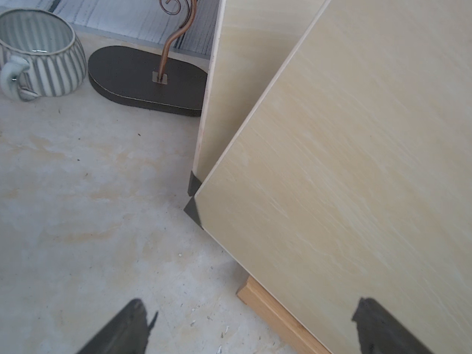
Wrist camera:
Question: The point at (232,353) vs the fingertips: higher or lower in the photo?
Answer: lower

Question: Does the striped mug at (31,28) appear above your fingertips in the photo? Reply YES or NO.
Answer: YES

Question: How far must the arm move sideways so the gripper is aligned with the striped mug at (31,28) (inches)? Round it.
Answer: 11 inches to the left

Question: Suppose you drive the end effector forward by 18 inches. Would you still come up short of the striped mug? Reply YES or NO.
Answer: NO

